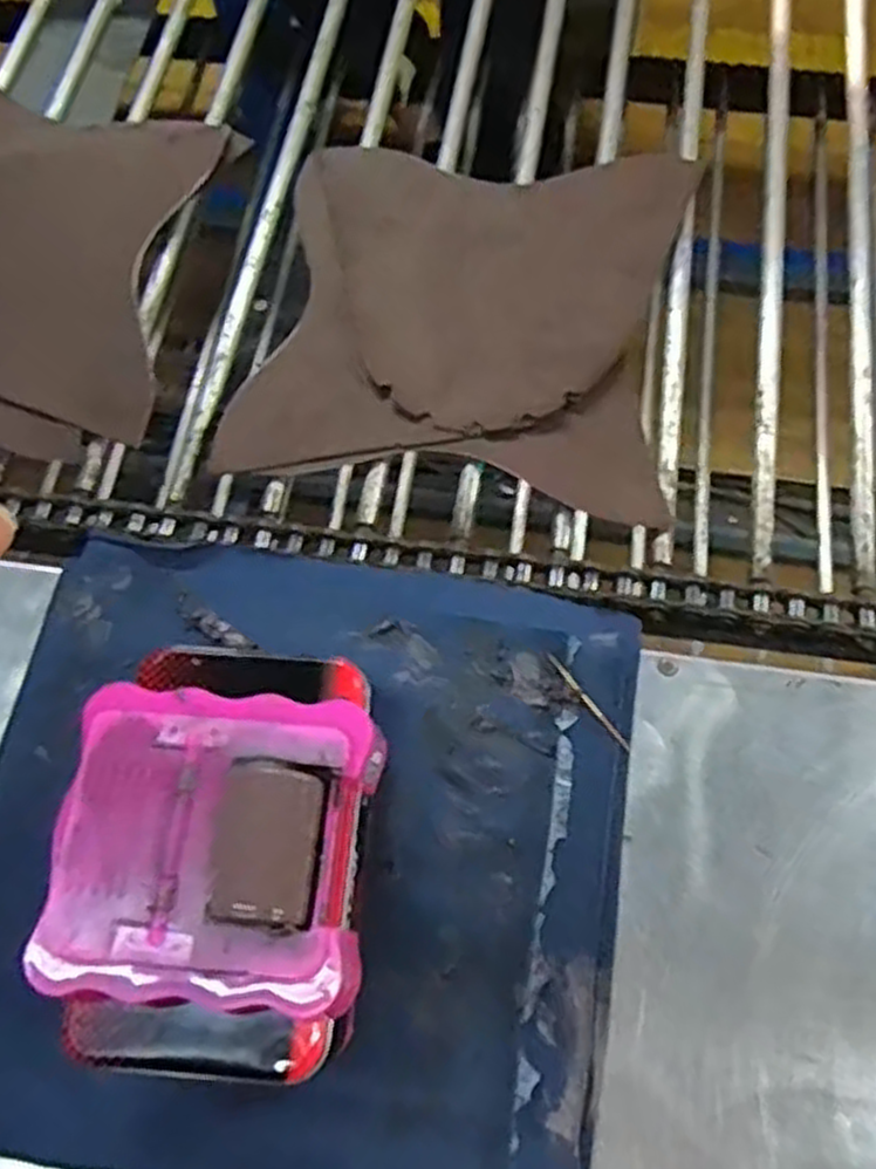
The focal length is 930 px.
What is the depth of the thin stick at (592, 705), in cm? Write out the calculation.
Opposite edges: (547, 654), (629, 752)
Physical span ≈ 6.6 cm
Span in pixels = sqrt((629 - 547)^2 + (752 - 654)^2) = 128 px
Distance = focal length * physical span / span in pixels = 930 * 6.6 / 128 = 48.0 cm
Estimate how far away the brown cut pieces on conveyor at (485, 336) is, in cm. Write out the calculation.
Opposite edges: (209, 453), (653, 456)
Physical span ≈ 28.6 cm
Span in pixels = sqrt((653 - 209)^2 + (456 - 453)^2) = 444 px
Distance = focal length * physical span / span in pixels = 930 * 28.6 / 444 = 59.9 cm
